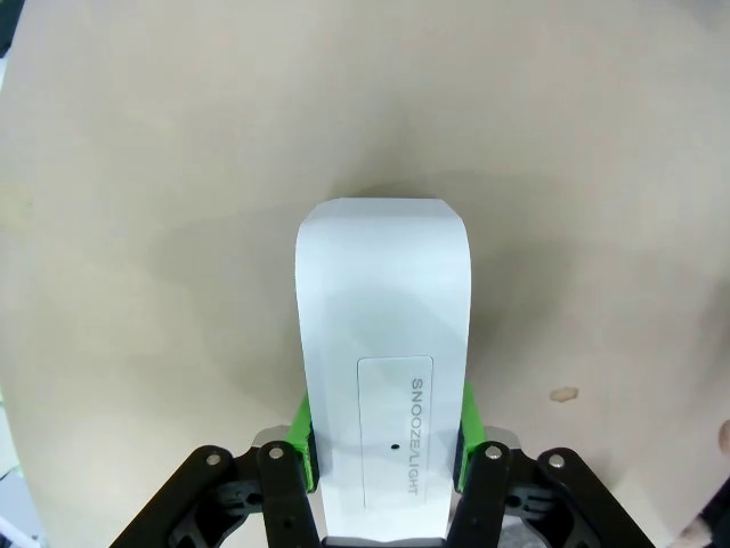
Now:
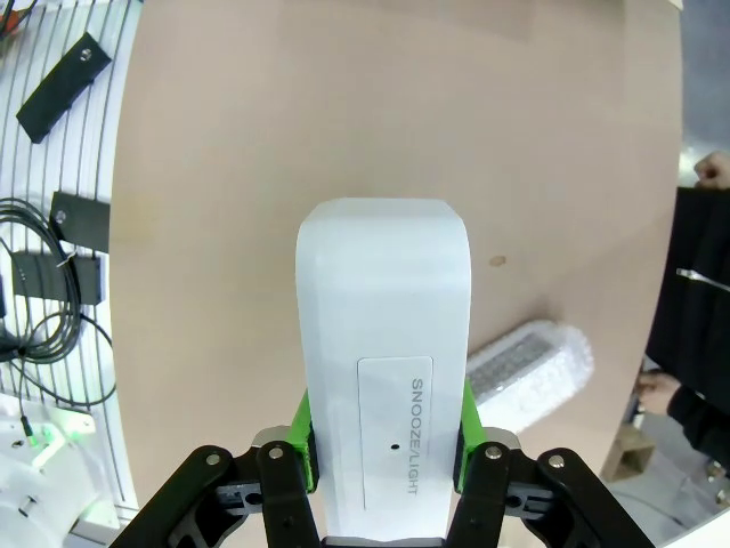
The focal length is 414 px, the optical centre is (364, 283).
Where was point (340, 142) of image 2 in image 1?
[324, 118]
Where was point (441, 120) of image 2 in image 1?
[542, 119]
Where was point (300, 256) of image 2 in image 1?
moved
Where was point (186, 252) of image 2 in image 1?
[60, 261]
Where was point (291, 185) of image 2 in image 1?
[217, 186]
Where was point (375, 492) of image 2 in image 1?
moved
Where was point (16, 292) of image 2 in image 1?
out of view
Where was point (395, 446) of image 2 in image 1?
moved
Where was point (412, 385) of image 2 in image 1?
moved
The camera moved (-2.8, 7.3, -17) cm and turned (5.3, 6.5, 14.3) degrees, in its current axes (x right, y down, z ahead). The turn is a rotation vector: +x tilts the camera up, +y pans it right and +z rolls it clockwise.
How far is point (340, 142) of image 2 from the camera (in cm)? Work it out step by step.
In image 1: (324, 118)
Lens distortion: too large to triangulate
Depth ≈ 32.9 cm
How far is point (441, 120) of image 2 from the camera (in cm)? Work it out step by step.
In image 1: (542, 119)
Lens distortion: too large to triangulate
Depth ≈ 33.6 cm
